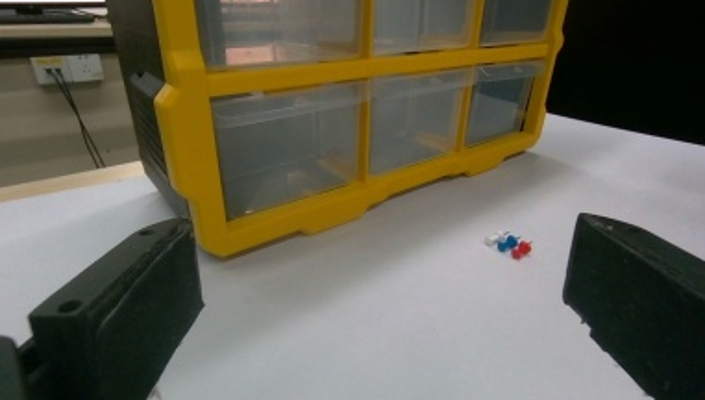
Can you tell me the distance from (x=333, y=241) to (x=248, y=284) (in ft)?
0.231

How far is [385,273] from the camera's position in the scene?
0.256 m

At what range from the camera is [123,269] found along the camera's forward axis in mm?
67

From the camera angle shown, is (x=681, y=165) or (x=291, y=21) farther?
(x=681, y=165)

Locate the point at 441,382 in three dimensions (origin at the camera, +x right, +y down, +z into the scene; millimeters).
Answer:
(41, 85, 185)

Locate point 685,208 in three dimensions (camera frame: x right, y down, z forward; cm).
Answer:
(29.3, 0.7, 35.8)

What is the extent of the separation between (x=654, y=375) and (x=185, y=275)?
9.1cm

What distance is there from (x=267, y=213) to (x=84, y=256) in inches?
4.86

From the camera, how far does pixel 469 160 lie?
1.282 feet

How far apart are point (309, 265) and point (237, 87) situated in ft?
0.384

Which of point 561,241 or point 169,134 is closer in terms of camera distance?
point 169,134

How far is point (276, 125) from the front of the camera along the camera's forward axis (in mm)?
259

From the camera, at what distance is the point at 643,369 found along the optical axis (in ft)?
0.243

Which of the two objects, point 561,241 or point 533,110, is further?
point 533,110

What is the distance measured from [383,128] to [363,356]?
0.607ft

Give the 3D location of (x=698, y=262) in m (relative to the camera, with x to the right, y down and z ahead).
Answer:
(0.063, 0.011, 0.074)

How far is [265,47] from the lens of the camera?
23.3cm

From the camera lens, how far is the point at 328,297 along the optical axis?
233 mm

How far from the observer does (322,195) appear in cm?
29.9

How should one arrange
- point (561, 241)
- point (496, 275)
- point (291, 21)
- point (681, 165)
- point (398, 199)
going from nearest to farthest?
1. point (291, 21)
2. point (496, 275)
3. point (561, 241)
4. point (398, 199)
5. point (681, 165)

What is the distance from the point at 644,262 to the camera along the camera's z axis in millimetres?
74

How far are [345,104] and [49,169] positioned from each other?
4.365ft

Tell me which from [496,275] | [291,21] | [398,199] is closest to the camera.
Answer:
[291,21]
